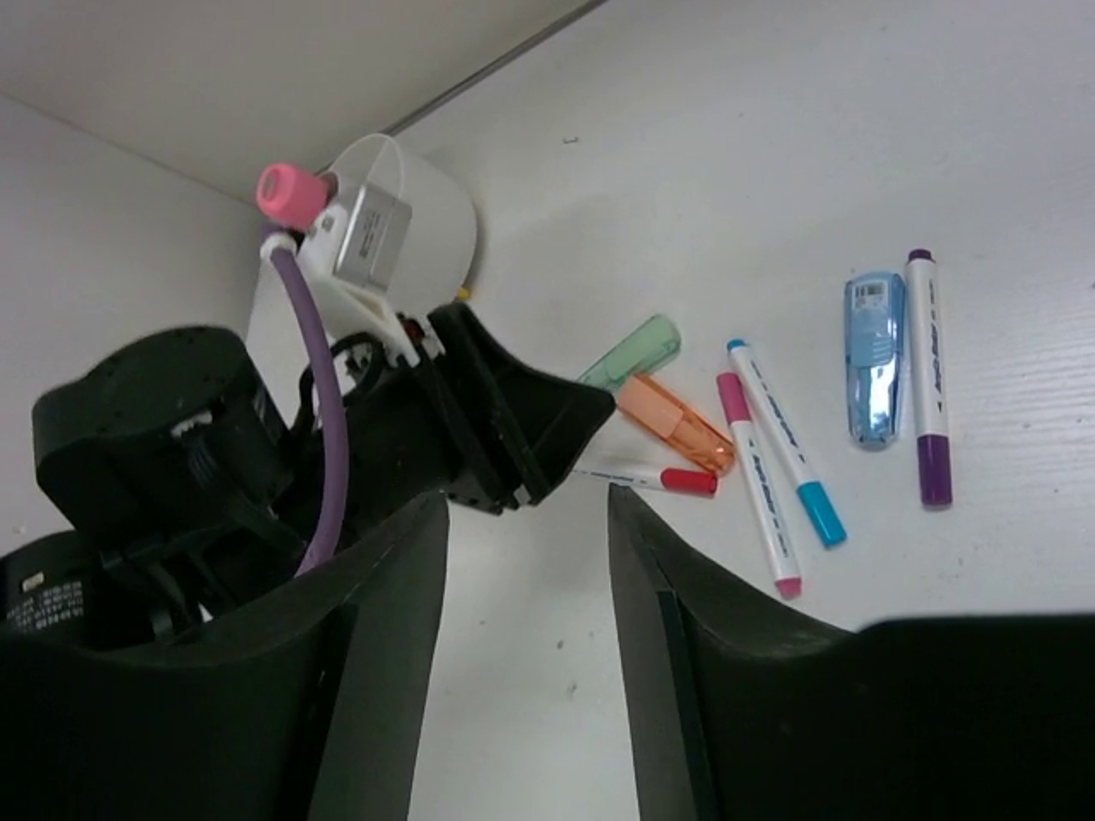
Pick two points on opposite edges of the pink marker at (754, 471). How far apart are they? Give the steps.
Real size ≈ 12.4 cm
Edge pixels: (724, 373), (793, 597)
Size in the image = √((793 - 724)² + (597 - 373)²) = 234 px
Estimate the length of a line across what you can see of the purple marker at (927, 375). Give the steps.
Real size ≈ 12.4 cm
Edge pixels: (919, 250), (937, 506)
Size in the image = √((937 - 919)² + (506 - 250)²) = 257 px
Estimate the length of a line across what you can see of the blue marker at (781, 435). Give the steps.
Real size ≈ 12.1 cm
Edge pixels: (732, 341), (837, 543)
Size in the image = √((837 - 732)² + (543 - 341)²) = 228 px
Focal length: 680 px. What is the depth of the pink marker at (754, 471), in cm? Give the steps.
Distance = focal length × real size / size in the image = 680 × 12.4 / 234 = 36.0 cm
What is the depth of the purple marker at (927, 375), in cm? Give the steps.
Distance = focal length × real size / size in the image = 680 × 12.4 / 257 = 32.8 cm
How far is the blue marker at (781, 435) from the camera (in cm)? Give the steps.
Distance = focal length × real size / size in the image = 680 × 12.1 / 228 = 36.1 cm
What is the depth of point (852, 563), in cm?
31.7
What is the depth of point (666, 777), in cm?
7.2
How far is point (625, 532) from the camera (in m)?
0.11
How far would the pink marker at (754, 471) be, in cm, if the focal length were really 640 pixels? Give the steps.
Distance = focal length × real size / size in the image = 640 × 12.4 / 234 = 33.9 cm
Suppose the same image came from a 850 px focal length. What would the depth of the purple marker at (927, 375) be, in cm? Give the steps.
Distance = focal length × real size / size in the image = 850 × 12.4 / 257 = 41.0 cm
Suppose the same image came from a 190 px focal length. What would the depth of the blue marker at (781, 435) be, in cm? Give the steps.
Distance = focal length × real size / size in the image = 190 × 12.1 / 228 = 10.1 cm
